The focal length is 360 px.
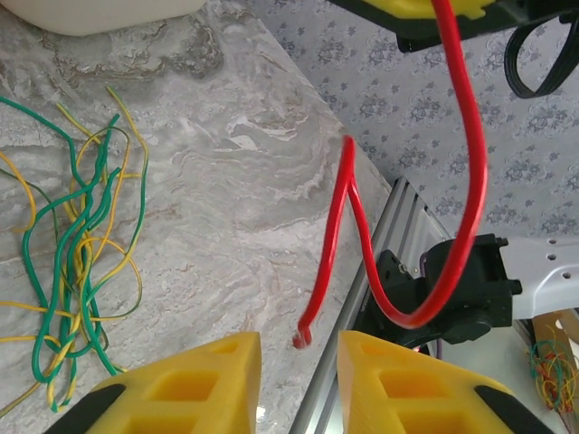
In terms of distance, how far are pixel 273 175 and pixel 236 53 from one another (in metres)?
0.181

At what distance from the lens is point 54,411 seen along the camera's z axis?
18.8cm

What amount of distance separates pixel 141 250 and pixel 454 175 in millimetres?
537

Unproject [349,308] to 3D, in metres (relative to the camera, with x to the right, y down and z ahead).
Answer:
(0.061, 0.100, 0.388)

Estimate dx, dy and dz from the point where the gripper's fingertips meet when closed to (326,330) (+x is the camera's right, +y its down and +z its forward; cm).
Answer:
(3.1, 7.7, 25.9)

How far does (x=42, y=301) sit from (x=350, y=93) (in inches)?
21.43

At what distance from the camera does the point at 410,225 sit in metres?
0.583

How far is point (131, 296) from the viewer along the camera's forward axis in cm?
24.2

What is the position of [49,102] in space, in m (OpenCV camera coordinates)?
(-0.181, -0.085, 0.260)

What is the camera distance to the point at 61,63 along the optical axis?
0.280 m

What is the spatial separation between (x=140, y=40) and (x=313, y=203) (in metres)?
0.251

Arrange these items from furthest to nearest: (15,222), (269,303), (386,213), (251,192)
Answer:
(386,213) > (251,192) > (269,303) > (15,222)

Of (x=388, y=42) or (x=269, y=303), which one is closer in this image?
(x=269, y=303)

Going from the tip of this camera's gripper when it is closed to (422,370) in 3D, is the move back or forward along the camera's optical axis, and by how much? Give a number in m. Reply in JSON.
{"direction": "back", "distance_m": 0.022}

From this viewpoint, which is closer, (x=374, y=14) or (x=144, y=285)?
(x=374, y=14)

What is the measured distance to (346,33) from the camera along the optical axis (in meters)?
0.566

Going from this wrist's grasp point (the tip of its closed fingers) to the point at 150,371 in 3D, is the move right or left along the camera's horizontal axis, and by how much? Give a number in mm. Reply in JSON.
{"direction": "left", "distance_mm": 29}

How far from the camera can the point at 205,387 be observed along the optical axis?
0.233ft

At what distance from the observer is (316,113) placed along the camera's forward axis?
1.736 feet

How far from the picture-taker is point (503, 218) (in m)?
0.617

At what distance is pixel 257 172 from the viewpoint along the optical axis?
0.384 metres

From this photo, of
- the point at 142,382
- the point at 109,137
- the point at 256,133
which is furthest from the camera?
the point at 256,133

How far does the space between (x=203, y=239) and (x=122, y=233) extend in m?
0.065

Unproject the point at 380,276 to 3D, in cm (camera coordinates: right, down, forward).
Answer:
(10.8, 7.3, 44.3)

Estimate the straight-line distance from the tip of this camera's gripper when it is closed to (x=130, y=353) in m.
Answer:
0.178

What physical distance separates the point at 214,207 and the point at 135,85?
0.437 feet

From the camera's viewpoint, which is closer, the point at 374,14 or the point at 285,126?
the point at 374,14
